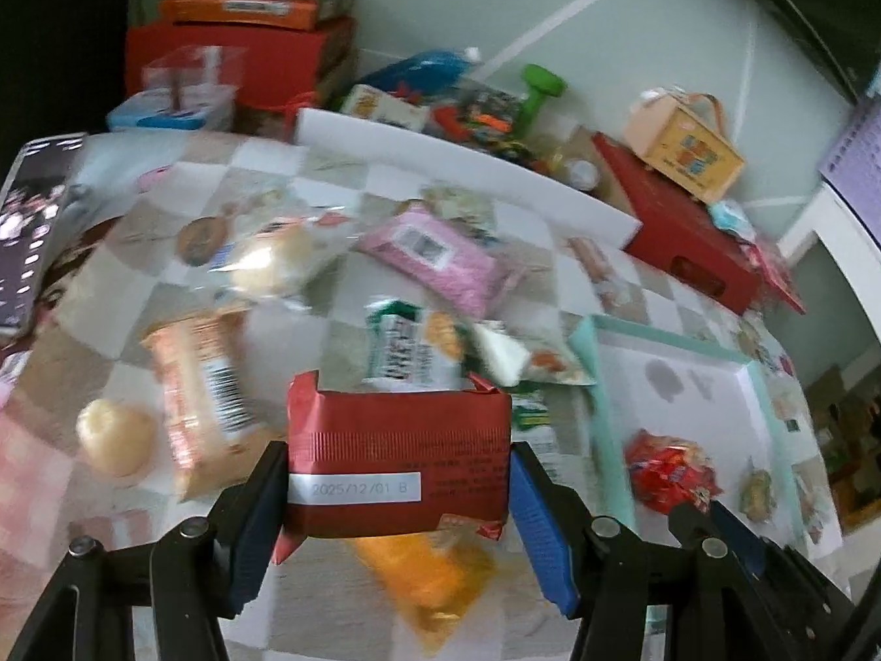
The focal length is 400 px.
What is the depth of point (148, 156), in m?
0.314
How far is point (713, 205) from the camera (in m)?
0.549
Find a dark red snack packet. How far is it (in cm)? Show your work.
Position in the image: (377, 464)
Edges: (396, 534), (399, 392)
Span in pixels = sqrt((399 - 396)**2 + (534 - 392)**2) = 142 px
True span ~ 3.8 cm
Depth = focal length * true span / span in pixels = 400 * 3.8 / 142 = 10.7 cm
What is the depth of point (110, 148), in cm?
31.0
